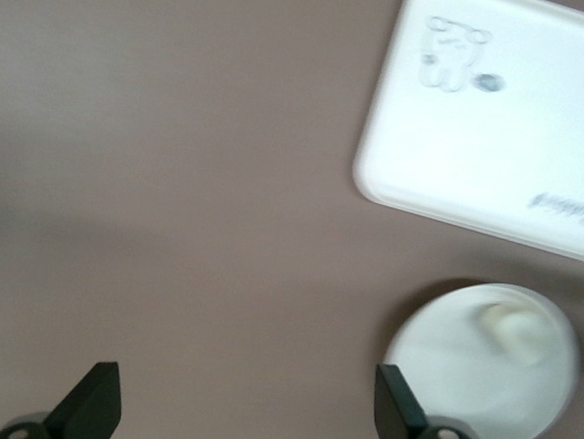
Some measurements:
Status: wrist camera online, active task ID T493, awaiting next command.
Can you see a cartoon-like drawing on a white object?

Yes, near the top right.

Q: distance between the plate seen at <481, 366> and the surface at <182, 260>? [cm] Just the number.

34.3

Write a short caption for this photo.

A white round dish with a pale item on it sits near a white rounded-corner object on a brownish surface.

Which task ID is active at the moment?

The active task ID is T493.

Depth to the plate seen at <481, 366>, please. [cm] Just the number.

47.9

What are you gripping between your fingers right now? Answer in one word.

Nothing

